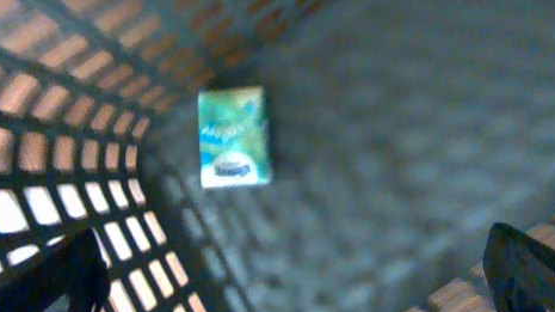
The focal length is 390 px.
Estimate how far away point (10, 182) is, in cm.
19.5
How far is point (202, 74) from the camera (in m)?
0.304
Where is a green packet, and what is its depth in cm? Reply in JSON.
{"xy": [235, 156], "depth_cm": 29.8}
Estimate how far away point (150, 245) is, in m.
0.272
